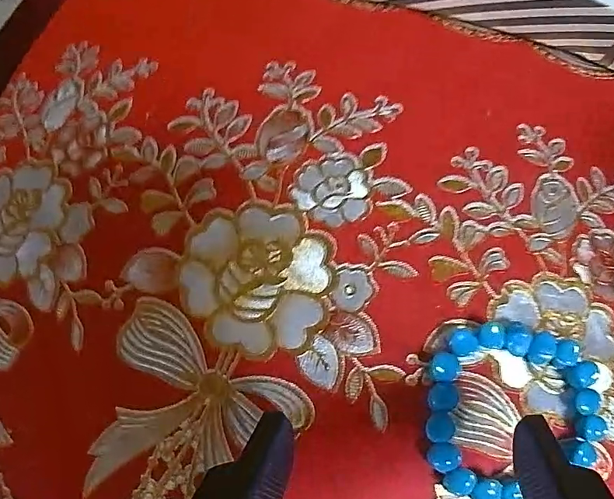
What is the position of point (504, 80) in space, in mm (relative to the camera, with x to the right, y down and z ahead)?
(80, -74, 183)

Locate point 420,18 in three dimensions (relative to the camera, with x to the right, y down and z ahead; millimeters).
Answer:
(46, -107, 196)

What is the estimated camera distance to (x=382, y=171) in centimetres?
16.6

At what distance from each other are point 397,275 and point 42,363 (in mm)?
126

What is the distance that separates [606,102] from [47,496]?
27.4cm

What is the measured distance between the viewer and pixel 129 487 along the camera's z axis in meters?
0.130

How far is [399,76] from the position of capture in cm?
18.3

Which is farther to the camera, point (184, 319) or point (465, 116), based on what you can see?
point (465, 116)

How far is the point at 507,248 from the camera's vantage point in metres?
0.155

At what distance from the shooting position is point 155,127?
0.578 feet

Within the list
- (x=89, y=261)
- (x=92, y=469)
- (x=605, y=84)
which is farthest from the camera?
(x=605, y=84)

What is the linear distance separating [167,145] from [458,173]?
0.108 metres

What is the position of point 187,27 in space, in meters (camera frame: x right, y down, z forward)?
(-0.057, -0.100, 0.196)

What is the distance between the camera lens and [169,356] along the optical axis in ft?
0.476

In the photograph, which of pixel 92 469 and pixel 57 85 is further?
pixel 57 85

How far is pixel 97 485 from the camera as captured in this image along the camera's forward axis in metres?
0.131

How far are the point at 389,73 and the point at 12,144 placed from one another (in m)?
0.163

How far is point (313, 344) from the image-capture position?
0.145m

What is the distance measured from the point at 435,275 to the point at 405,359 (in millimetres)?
30

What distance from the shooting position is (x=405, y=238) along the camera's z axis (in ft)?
0.514

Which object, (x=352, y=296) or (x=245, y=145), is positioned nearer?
(x=352, y=296)

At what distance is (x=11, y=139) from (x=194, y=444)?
152 millimetres

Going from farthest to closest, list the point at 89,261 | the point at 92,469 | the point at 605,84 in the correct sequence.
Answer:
the point at 605,84 → the point at 89,261 → the point at 92,469
